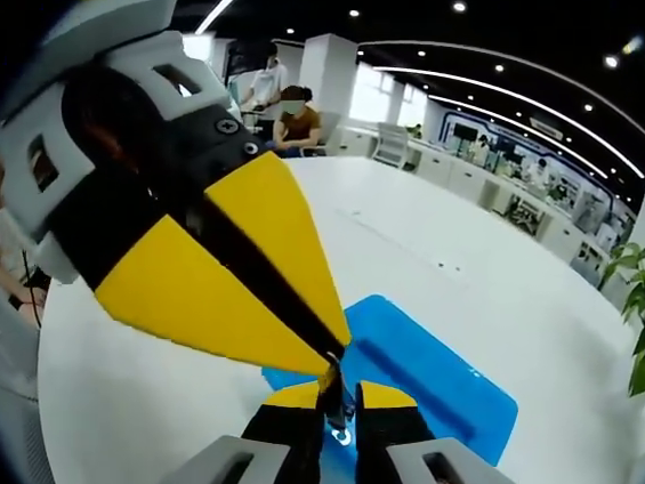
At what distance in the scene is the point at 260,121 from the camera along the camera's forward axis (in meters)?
2.19

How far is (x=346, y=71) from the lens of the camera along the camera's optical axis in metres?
3.75

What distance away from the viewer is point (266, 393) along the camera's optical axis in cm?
16.8

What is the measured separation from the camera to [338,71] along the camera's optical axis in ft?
12.08

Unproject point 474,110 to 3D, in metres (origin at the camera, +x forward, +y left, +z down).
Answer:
(4.279, -3.511, -3.267)

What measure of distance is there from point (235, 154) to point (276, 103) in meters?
2.58

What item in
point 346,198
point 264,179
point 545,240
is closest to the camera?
point 264,179

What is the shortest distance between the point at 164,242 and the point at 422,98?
6.61m

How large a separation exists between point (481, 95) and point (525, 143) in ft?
4.60

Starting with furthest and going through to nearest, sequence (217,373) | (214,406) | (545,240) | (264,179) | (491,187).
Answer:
(491,187)
(545,240)
(217,373)
(214,406)
(264,179)

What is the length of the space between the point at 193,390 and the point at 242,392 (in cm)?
4.5

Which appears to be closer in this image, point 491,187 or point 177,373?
point 177,373

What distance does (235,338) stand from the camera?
0.04 metres

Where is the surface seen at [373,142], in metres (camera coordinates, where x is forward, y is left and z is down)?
(3.012, -0.670, -1.362)

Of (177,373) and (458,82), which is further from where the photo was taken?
(458,82)

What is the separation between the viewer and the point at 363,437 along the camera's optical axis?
56 millimetres

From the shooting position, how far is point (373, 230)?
1.461ft

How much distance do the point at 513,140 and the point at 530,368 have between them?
18.778 feet

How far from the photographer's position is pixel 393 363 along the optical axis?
19.7cm

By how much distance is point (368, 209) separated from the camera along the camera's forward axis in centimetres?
53.1

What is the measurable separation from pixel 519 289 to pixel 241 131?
19.88 inches

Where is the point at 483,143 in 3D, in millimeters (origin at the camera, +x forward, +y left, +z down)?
(3647, -3066, -2016)
